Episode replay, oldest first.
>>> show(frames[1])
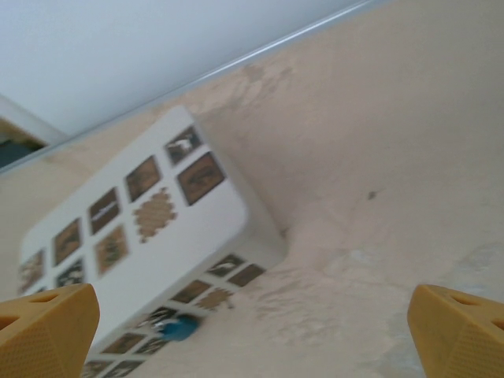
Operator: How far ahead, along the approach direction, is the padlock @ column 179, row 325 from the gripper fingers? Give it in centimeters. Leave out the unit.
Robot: 11.5
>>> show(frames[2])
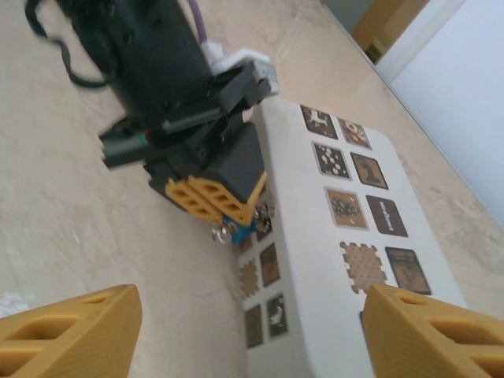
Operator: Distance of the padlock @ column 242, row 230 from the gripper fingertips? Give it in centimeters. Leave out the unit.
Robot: 13.1
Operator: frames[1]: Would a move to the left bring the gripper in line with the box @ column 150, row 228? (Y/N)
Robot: Y.
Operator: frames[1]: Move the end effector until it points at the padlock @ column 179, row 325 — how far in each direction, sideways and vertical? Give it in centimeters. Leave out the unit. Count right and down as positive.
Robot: [-6.3, 15.5]
